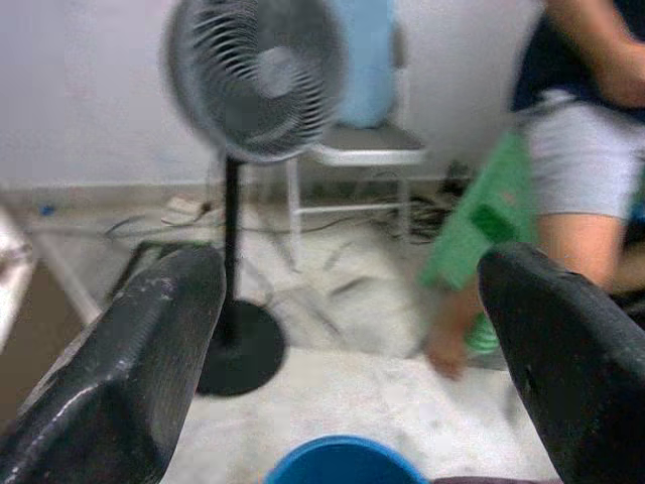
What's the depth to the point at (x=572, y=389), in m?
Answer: The depth is 0.067 metres.
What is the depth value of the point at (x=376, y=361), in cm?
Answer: Looks like 103.3 centimetres.
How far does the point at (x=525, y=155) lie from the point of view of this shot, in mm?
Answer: 872 millimetres, roughly.
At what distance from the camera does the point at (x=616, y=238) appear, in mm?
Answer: Somewhere near 720 millimetres.
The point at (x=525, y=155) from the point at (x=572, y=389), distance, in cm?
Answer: It's about 92.1 centimetres.
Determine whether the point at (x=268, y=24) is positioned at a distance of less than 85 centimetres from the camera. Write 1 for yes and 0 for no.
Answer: 1
